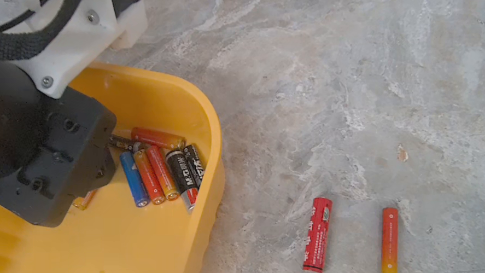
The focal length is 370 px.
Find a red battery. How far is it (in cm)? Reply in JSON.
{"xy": [320, 207], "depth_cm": 25.5}
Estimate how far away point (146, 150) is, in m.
0.292
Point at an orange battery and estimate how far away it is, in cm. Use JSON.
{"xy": [390, 216], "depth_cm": 25.0}
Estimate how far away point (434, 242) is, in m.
0.249
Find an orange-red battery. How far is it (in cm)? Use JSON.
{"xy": [142, 162], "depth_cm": 28.7}
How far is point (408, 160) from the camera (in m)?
0.270
